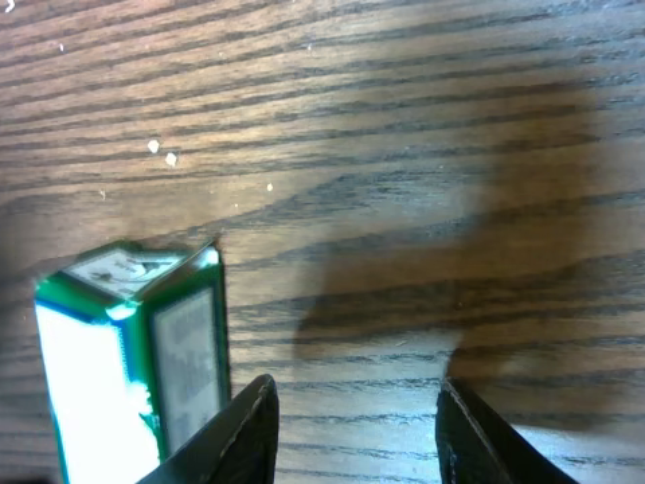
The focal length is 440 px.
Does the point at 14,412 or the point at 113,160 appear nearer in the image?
the point at 113,160

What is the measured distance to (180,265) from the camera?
105 mm

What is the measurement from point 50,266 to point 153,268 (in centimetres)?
4.9

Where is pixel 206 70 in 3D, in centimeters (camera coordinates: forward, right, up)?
(9.8, -2.5, 3.8)

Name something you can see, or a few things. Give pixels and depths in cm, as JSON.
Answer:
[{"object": "box", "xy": [131, 363], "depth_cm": 9.2}]

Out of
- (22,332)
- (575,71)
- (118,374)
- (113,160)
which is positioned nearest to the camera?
(575,71)

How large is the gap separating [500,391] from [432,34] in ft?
0.242

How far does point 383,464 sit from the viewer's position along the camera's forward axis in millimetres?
106

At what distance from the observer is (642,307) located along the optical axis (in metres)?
0.076

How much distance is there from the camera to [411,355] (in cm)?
9.6

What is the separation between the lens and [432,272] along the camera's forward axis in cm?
9.0

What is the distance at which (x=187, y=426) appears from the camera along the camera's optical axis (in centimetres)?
10.4

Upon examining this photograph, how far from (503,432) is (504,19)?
6.9 cm

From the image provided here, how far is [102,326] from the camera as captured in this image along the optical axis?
9.0 cm

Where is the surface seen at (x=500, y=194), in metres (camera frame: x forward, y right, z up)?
(0.081, 0.034, 0.009)

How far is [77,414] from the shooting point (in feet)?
0.340

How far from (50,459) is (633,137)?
194 mm

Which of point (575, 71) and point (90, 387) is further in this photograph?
point (90, 387)
